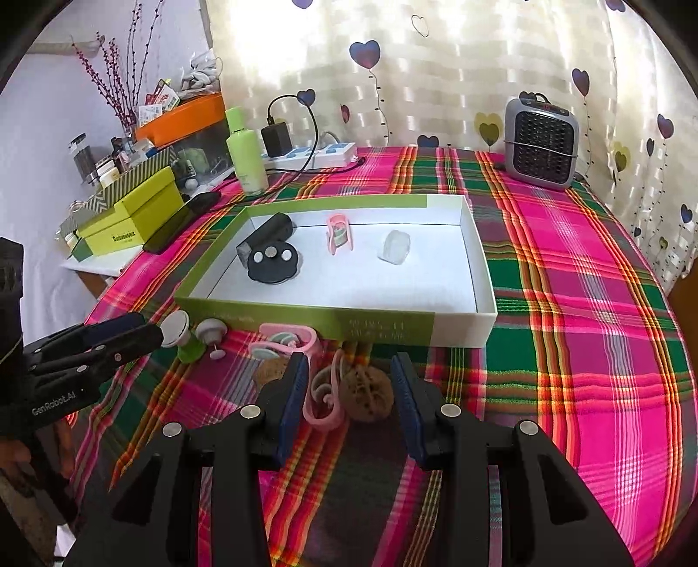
1. For this image, determine the depth of the spot at pixel (524, 111). (Unit: cm)
24.3 cm
2. Tell me which of the spot at pixel (310, 356) and the spot at pixel (361, 182) is more distant from the lens.
the spot at pixel (361, 182)
3. Which has the lower depth value, the spot at pixel (240, 281) or the spot at pixel (131, 272)?
the spot at pixel (240, 281)
4. how far is it the spot at pixel (524, 111) to the spot at pixel (240, 281)
(Unit: cm)
41.9 cm
5. What depth does the camera see the spot at pixel (164, 404) at in cm?
16.1 cm
6. If I'm looking through this camera, how far away is the spot at pixel (493, 322) in cm?
13.8 cm
7. Find the distance between the spot at pixel (164, 404) and the spot at pixel (361, 182). (Unit: cm)
35.8 cm
